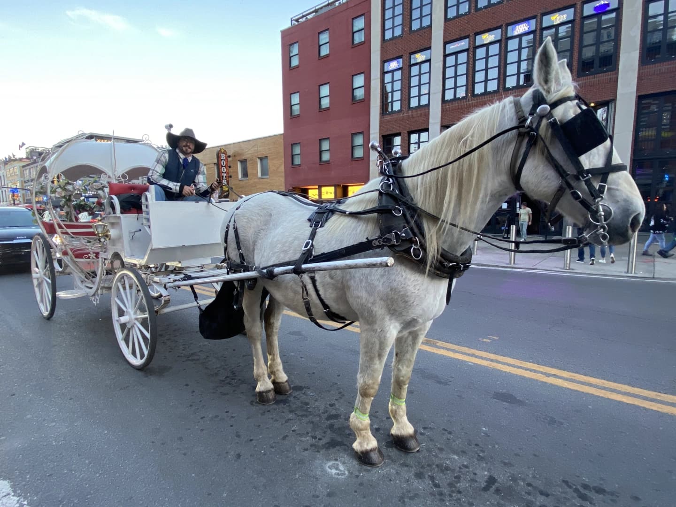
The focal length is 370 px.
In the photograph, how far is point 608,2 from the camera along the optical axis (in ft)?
45.8

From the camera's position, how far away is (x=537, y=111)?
1766 millimetres

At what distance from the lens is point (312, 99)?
22750mm

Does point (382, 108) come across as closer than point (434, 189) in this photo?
No

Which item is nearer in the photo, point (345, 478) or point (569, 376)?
point (345, 478)

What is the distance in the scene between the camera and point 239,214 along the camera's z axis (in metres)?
3.47

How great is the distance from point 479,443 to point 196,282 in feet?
8.95

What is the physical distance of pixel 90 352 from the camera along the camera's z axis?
4.23 metres

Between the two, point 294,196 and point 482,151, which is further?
point 294,196

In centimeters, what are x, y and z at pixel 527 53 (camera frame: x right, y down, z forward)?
(802, -844, 1577)

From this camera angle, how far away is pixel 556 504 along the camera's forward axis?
2098mm

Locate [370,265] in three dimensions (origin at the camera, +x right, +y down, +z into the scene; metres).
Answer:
(0.18, 0.07, 2.07)

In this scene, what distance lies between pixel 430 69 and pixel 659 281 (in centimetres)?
1422

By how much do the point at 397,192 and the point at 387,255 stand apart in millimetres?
405

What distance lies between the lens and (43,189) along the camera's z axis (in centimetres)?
538

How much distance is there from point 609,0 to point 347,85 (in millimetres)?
12085

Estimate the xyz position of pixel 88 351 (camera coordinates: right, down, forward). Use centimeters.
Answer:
(-284, 112, 424)

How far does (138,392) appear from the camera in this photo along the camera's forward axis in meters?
3.35

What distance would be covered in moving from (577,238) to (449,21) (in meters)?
19.5

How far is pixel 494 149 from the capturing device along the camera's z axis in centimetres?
196

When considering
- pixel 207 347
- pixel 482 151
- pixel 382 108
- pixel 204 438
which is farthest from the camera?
pixel 382 108

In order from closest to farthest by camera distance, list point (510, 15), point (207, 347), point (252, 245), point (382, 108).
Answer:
point (252, 245) → point (207, 347) → point (510, 15) → point (382, 108)

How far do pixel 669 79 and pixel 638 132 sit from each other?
1895 millimetres
